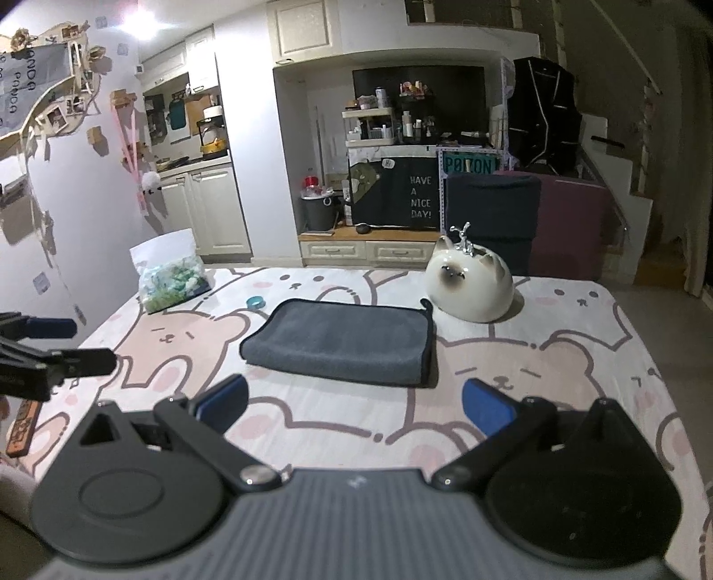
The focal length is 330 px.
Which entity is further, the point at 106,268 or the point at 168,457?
the point at 106,268

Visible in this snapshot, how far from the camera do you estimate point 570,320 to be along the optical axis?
0.528 meters

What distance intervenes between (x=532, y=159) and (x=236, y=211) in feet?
7.021

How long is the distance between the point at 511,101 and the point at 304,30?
1.330m

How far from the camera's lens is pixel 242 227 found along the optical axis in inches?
98.23

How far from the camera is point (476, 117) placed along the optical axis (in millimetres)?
1994

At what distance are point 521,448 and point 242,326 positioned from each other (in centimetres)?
60.6

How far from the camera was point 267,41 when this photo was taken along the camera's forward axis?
1.598 m

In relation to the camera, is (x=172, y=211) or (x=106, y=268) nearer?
(x=106, y=268)

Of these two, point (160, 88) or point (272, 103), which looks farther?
point (160, 88)

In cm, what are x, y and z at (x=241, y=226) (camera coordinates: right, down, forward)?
(-91.6, -61.1, 249.1)

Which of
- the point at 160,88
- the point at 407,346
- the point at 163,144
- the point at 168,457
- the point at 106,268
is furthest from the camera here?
the point at 163,144

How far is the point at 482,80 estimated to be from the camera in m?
1.830

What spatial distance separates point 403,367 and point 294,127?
222.6cm

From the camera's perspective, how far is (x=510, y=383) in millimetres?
431

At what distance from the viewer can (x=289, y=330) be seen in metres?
0.572

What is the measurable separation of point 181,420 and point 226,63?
2517mm

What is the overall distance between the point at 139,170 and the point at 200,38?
1.604 m

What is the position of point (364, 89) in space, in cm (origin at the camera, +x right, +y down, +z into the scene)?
(6.0, -156.7, 206.4)

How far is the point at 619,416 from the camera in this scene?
0.065m

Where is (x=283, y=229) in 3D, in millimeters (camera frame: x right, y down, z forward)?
(-542, -550, 2389)

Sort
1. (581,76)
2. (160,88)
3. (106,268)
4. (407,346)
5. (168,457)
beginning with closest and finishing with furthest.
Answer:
(168,457)
(407,346)
(106,268)
(581,76)
(160,88)

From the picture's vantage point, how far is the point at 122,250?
39.74 inches
